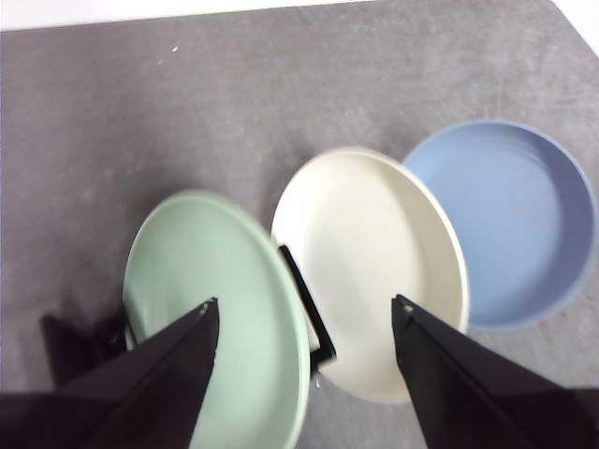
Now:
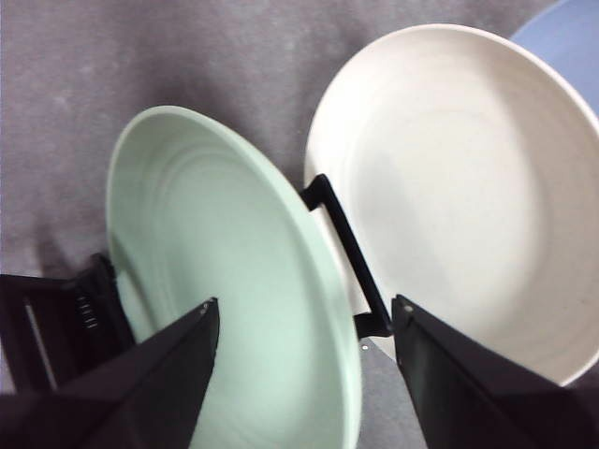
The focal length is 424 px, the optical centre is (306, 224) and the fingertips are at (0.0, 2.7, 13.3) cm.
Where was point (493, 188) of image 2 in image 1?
[396, 254]
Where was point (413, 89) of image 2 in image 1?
[342, 189]
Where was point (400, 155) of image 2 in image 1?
[337, 232]
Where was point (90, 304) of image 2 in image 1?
[104, 347]
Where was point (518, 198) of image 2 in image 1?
[411, 260]
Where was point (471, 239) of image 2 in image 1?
[386, 287]
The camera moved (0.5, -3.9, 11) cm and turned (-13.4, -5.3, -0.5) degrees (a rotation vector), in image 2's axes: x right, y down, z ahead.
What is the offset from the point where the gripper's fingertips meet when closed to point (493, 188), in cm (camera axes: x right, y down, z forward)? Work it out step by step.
In image 1: (396, 254)
Lens distortion: small
Without the rotation = (396, 254) rotated by (13.4, 5.3, 0.5) degrees = (439, 155)
Parallax in x = 439 - 493 = -54 px
Pixels from centre = 439 - 306 = 133 px
Depth = (focal length * move right - pixels from centre * move ahead) / parallax = (424 * 0.5 - 133 * 11) / (-54) = (212 - 1463) / (-54) = -1251 / (-54) = 23.2 cm
Right of the camera = (x - centre x) * depth / focal length = (493 - 306) * 23.2 / 424 = 10.2 cm
Down from the camera = (y - centre y) * depth / focal length = (188 - 224) * 23.2 / 424 = -2.0 cm
From the fingertips = (right, down, depth) - fingertips = (10.2, -2.0, 23.2) - (0.0, 2.7, 13.3) = (10.2, -4.7, 9.9) cm
Between the fingers? no
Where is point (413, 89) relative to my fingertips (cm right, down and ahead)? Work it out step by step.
In image 1: (342, 189)
Lens distortion: small
Without the rotation = (342, 189) rotated by (13.4, 5.3, 0.5) degrees = (386, 85)
Parallax in x = 386 - 413 = -27 px
Pixels from centre = 386 - 306 = 80 px
Depth = (focal length * move right - pixels from centre * move ahead) / parallax = (424 * 0.5 - 80 * 11) / (-27) = (212 - 880) / (-27) = -668 / (-27) = 24.7 cm
Right of the camera = (x - centre x) * depth / focal length = (413 - 306) * 24.7 / 424 = 6.2 cm
Down from the camera = (y - centre y) * depth / focal length = (89 - 224) * 24.7 / 424 = -7.9 cm
From the fingertips = (right, down, depth) - fingertips = (6.2, -7.9, 24.7) - (0.0, 2.7, 13.3) = (6.2, -10.6, 11.4) cm
Between the fingers? no
